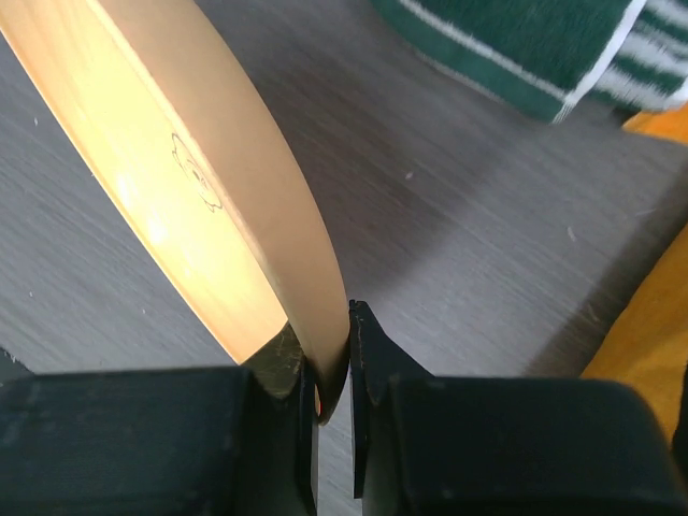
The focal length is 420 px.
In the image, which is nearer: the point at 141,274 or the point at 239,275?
the point at 239,275

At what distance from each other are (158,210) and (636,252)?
0.820ft

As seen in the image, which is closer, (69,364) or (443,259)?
(443,259)

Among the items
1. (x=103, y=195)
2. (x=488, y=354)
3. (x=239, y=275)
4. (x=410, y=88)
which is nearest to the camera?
(x=239, y=275)

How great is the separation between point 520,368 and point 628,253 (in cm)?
8.9

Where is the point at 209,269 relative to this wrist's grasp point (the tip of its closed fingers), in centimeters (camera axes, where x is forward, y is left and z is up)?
(4.8, 6.1, 1.2)

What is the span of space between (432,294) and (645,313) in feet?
0.352

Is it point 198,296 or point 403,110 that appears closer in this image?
point 198,296

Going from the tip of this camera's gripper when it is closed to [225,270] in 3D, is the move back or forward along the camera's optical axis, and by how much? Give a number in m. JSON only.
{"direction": "forward", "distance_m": 0.042}

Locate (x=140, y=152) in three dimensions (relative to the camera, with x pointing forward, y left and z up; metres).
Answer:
(0.180, 0.088, 0.045)

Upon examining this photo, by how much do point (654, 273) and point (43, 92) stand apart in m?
0.298

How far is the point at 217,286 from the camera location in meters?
0.199

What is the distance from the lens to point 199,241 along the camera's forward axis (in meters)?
0.192

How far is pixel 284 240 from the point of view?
0.260 feet

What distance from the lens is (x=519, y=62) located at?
0.203 metres

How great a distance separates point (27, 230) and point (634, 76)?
37.9cm

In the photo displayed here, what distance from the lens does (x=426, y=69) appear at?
229 millimetres

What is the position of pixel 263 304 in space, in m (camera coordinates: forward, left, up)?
(0.184, 0.036, -0.021)

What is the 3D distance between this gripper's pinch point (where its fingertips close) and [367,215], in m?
0.112

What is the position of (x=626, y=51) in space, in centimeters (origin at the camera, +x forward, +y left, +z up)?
(18.8, -12.6, 9.3)

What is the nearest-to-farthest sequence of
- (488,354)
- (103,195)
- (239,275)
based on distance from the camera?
(239,275), (488,354), (103,195)

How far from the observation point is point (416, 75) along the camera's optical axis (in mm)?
230

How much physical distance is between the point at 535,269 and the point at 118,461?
24.5cm

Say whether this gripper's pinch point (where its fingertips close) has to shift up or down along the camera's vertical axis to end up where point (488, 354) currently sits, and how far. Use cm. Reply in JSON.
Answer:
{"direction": "down", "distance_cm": 4.1}

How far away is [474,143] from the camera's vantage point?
0.762 ft

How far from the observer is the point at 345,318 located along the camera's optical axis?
4.01 inches

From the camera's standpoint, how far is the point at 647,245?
227mm
